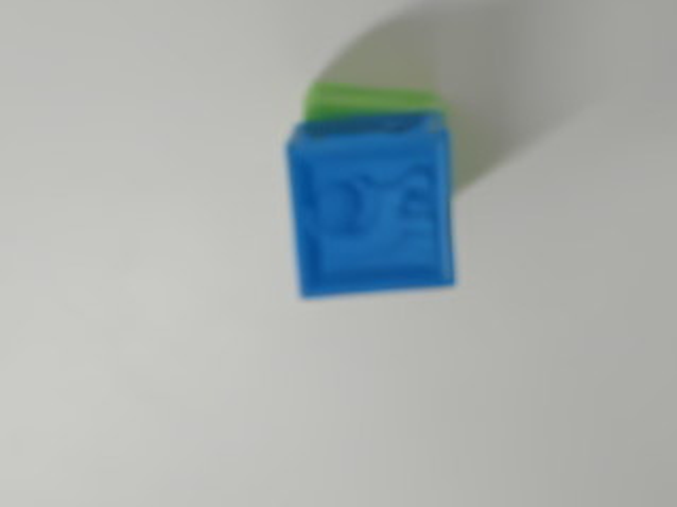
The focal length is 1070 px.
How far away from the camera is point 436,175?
1.173 feet

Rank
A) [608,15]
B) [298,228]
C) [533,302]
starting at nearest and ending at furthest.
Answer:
[298,228], [608,15], [533,302]

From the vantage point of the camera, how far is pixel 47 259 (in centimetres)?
47.3

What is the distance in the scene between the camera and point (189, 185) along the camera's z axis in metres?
0.464

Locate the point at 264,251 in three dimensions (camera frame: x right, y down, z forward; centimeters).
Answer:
(-3.2, -0.1, 47.0)

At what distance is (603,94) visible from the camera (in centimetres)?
45.0

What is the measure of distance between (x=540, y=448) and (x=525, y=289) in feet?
0.251

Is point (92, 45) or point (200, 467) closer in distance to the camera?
point (92, 45)

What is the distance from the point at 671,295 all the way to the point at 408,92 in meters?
0.146

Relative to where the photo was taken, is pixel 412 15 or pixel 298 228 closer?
pixel 298 228

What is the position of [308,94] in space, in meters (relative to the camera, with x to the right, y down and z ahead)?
(-0.011, -0.061, 0.421)

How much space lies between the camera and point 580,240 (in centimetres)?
46.5

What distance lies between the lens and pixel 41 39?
45.2 cm

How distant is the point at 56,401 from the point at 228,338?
0.085 metres

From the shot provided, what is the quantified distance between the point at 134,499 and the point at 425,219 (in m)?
0.225

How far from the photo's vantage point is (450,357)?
18.83 inches

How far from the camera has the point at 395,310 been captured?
474mm

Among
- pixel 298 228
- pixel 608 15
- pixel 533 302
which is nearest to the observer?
pixel 298 228

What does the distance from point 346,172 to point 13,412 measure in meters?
0.224

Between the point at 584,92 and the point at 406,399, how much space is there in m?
0.155

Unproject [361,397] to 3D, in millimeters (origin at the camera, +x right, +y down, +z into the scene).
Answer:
(11, 66, 484)

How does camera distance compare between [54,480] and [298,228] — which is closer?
[298,228]

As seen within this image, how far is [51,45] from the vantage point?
0.452m
